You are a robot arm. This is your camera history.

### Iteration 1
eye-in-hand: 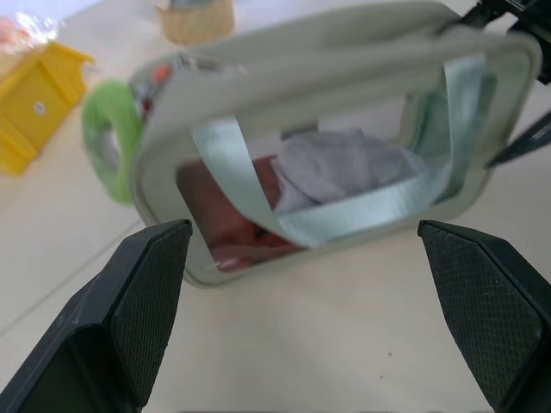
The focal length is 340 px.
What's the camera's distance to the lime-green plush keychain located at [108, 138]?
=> 20.0 cm
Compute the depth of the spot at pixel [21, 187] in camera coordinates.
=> 34.6 cm
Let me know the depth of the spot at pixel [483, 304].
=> 7.2 cm

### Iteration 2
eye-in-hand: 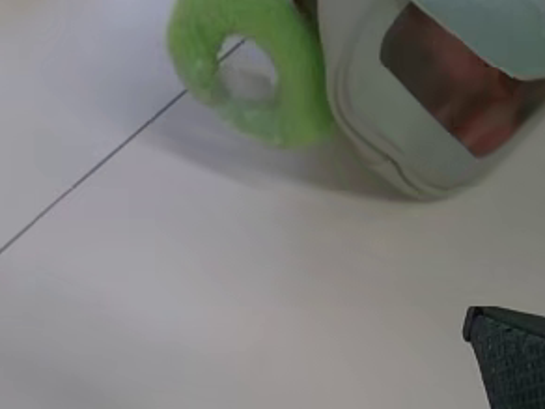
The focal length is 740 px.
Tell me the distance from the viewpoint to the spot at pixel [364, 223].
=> 33.0 cm
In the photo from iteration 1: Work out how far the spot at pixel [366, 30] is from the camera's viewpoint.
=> 20.4 cm
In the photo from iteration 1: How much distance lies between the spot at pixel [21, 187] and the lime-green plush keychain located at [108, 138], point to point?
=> 21.8 cm
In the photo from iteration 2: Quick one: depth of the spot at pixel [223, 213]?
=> 33.0 cm
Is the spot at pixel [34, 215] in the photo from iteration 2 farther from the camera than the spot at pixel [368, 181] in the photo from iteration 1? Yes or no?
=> yes
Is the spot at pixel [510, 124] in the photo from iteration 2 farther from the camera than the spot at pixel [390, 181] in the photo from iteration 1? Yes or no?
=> yes
